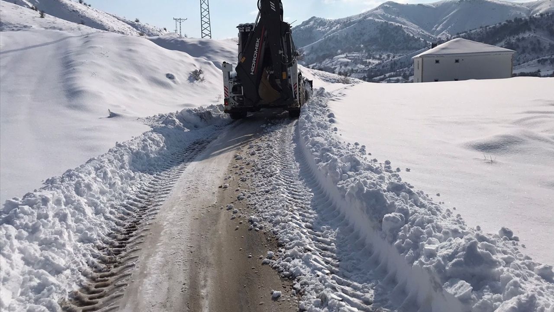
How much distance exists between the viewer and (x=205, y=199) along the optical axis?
651 centimetres

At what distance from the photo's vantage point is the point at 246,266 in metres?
4.50

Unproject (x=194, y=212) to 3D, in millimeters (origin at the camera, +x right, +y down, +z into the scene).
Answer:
(-1285, 887, 5996)

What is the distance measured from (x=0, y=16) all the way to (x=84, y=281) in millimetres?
33932

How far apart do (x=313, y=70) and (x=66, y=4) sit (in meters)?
40.8

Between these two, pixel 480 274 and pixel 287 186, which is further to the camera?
pixel 287 186

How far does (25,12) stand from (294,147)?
1367 inches

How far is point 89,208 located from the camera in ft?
18.7

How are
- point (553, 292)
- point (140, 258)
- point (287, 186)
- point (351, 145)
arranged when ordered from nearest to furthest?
point (553, 292) < point (140, 258) < point (287, 186) < point (351, 145)

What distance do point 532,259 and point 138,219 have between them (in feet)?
16.8

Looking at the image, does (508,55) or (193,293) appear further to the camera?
(508,55)

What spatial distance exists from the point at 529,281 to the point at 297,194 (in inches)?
146

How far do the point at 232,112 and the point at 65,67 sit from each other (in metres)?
8.91

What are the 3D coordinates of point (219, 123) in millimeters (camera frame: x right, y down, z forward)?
(-2118, -1182, 14102)

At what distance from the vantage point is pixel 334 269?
4289mm

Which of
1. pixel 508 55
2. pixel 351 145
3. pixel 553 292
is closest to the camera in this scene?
pixel 553 292

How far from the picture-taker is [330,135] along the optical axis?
31.3 ft

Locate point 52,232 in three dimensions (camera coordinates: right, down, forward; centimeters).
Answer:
(-276, 94, 472)

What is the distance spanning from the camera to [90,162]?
293 inches

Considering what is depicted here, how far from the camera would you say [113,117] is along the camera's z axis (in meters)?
12.4

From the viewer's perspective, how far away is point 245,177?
7.50 m

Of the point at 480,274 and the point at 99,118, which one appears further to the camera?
the point at 99,118

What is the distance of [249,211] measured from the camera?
5965mm
